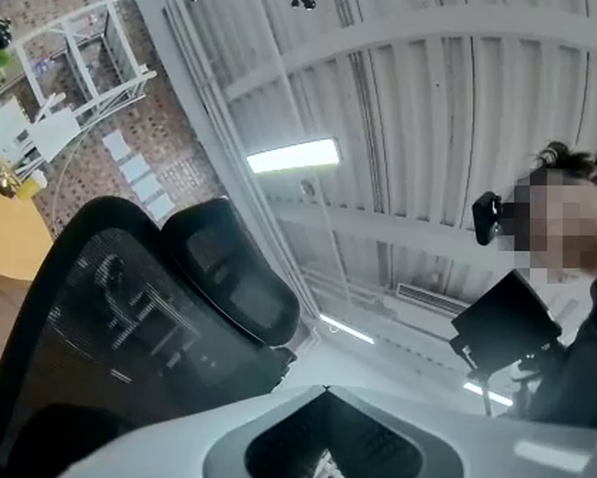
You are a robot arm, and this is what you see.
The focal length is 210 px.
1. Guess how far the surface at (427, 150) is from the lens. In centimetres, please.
Its depth is about 158.3 centimetres.
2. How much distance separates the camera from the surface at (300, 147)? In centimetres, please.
Roughly 172.6 centimetres.
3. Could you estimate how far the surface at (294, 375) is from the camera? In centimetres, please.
The depth is 427.6 centimetres.
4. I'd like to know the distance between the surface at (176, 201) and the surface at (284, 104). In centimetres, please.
Roughly 171.8 centimetres.
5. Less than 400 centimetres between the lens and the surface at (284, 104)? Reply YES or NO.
YES
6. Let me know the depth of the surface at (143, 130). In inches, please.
It's 86.1 inches away.
